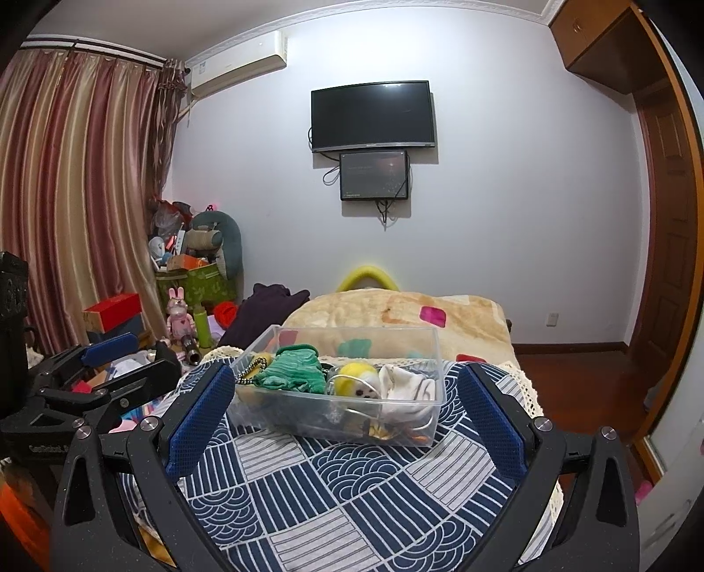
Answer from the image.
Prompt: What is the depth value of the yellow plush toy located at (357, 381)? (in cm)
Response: Around 25.6 centimeters

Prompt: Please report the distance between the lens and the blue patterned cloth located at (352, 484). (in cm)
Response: Around 21.5 centimeters

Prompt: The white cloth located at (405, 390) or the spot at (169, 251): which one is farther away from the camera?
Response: The spot at (169, 251)

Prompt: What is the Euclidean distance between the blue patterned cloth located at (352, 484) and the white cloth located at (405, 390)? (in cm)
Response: Around 11.1 centimeters

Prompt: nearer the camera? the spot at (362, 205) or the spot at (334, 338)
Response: The spot at (334, 338)

